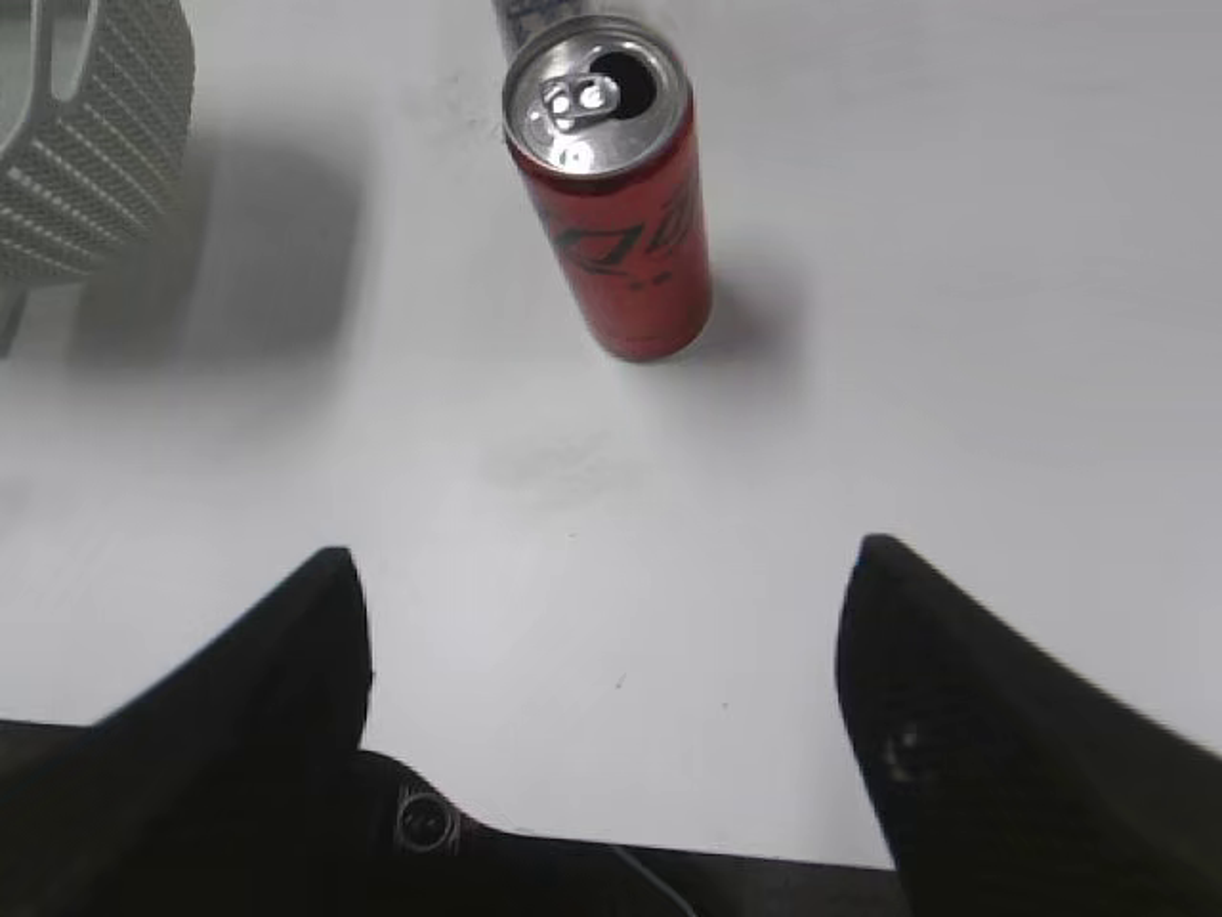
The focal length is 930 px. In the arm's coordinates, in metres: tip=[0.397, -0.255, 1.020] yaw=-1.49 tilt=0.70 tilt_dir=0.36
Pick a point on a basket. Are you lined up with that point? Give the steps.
Basket: pixel (88, 132)
Where the gripper would land if it went straight down: (738, 639)
Error right in the image ≈ -0.182 m
Error up in the image ≈ 0.154 m
Image right, in the arm's axes = (cos(yaw), sin(yaw)) = (cos(-1.49), sin(-1.49)) = (0.081, -0.997)
Image up, in the arm's axes = (-sin(yaw), cos(yaw)) = (0.997, 0.081)
Move = error right × image right + error up × image up = -0.182 × (0.081, -0.997) + 0.154 × (0.997, 0.081) = (0.139, 0.194) m
Goal = tip + move = (0.397, -0.255) + (0.139, 0.194) = (0.536, -0.061) m
Length of the move = √(0.139² + 0.194²) = 0.239 m
Lined up (within 0.02 m)? 0.239 ≥ 0.02, so no
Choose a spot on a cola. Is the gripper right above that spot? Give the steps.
Cola: pixel (615, 186)
Where the gripper would land if it went straight down: (738, 639)
Error right in the image ≈ -0.018 m
Error up in the image ≈ 0.116 m
Image right, in the arm's axes = (cos(yaw), sin(yaw)) = (cos(-1.49), sin(-1.49)) = (0.081, -0.997)
Image up, in the arm's axes = (-sin(yaw), cos(yaw)) = (0.997, 0.081)
Move = error right × image right + error up × image up = -0.018 × (0.081, -0.997) + 0.116 × (0.997, 0.081) = (0.114, 0.027) m
Goal = tip + move = (0.397, -0.255) + (0.114, 0.027) = (0.511, -0.228) m
Length of the move = √(0.114² + 0.027²) = 0.117 m
Lined up (within 0.02 m)? 0.117 ≥ 0.02, so no
